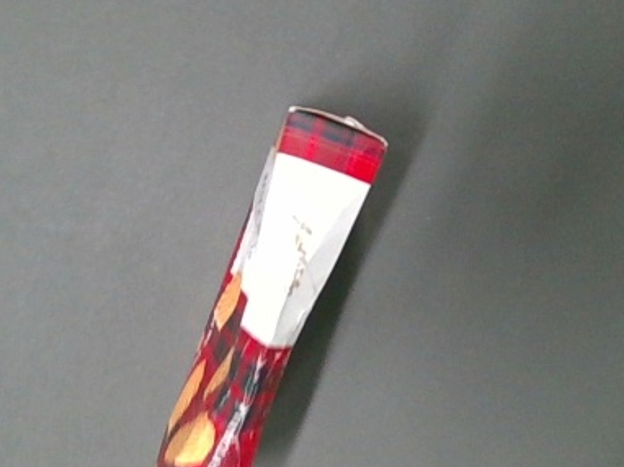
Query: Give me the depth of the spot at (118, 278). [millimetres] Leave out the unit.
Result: 354
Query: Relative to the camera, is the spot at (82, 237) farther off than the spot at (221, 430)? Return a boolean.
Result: True
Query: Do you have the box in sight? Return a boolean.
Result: True
